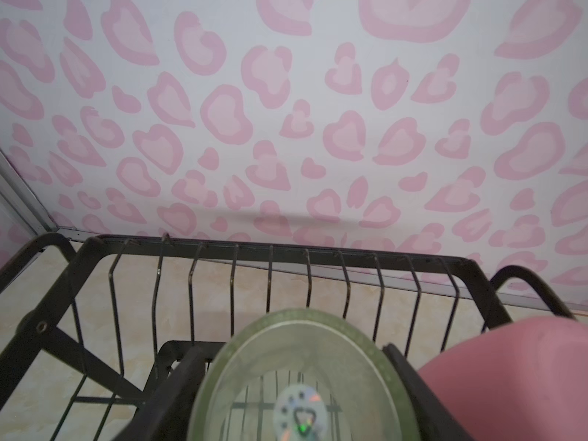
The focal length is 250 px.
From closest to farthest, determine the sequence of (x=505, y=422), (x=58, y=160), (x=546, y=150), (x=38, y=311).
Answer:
(x=505, y=422), (x=38, y=311), (x=546, y=150), (x=58, y=160)

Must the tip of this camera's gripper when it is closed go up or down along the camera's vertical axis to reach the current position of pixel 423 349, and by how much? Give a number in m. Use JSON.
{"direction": "down", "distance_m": 0.133}

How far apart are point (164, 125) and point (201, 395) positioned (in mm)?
359

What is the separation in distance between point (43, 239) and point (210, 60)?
24.7cm

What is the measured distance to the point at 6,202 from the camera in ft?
1.408

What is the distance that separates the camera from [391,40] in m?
0.261

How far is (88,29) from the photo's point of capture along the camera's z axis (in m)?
0.279

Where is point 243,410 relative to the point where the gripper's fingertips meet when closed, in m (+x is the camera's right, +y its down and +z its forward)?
(-0.010, -0.006, -0.032)

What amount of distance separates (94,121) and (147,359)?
1.066 feet

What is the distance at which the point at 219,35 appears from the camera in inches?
10.69

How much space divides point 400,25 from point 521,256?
1.318 feet

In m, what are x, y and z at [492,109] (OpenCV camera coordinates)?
(0.229, -0.120, 0.290)

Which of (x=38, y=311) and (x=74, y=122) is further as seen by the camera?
(x=74, y=122)

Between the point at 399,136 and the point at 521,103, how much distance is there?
12.8 centimetres

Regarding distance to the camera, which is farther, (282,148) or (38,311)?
(282,148)

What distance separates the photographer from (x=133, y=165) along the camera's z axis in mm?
389

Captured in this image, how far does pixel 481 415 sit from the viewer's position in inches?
2.87

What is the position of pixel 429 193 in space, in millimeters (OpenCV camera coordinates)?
(198, -37, 366)

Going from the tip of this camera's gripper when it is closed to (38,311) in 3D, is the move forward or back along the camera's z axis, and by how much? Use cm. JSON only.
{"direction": "forward", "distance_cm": 3.3}

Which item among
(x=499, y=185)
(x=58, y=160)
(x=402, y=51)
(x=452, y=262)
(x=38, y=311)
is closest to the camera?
(x=38, y=311)

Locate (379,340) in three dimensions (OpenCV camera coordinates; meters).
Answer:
(0.131, 0.172, 0.379)

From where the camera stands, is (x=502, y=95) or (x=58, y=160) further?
(x=58, y=160)

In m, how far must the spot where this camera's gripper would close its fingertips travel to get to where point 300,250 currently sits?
0.086

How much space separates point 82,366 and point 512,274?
277mm

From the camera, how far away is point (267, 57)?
0.280 metres

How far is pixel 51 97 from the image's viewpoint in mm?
333

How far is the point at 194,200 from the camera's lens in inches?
16.58
